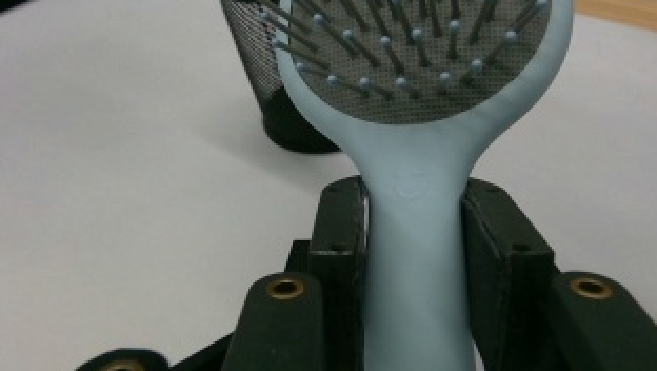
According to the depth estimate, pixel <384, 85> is 8.8 centimetres from the camera.
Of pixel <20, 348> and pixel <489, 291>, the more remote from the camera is pixel <20, 348>.
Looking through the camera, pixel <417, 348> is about 7.9 centimetres away.
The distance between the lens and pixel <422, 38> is 8.4 centimetres.
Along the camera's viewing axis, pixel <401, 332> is 8.0 centimetres out.
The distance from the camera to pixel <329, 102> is 9.1 centimetres.
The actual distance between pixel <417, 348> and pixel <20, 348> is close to 20.8 centimetres.
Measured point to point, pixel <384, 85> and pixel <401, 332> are 4.6 centimetres apart.
